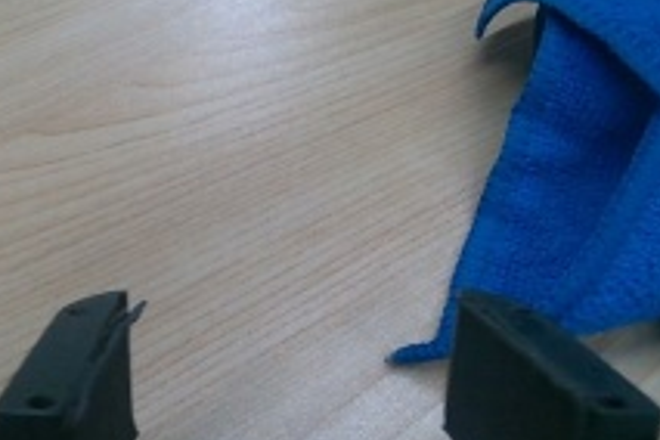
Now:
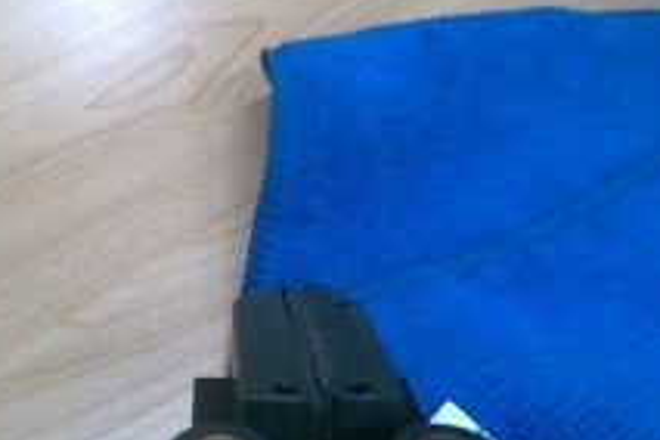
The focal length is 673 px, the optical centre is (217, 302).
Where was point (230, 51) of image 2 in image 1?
out of view
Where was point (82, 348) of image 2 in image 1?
[306, 21]
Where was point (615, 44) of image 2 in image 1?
out of view
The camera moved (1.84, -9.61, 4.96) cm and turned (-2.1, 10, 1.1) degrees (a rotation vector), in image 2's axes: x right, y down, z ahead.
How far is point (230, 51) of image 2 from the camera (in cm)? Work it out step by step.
Match in image 1: out of view, so can't triangulate
Estimated depth ≈ 18.8 cm
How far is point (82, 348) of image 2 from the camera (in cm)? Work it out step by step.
Match in image 1: (306, 21)
Lens distortion: small
With the camera's turn undone = (306, 21) rotated by (2.1, -10, -1.1) degrees = (183, -7)
Disparity in y = -7 − 348 = -355 px
Pixels from centre = -7 − 302 = -309 px
Depth = (focal length × move down − pixels from centre × move ahead) / disparity = (673 × (-9.61) − (-309) × 4.96) / (-355) = (-6467.53 − (-1532.64)) / (-355) = -4934.89 / (-355) = 13.9 cm
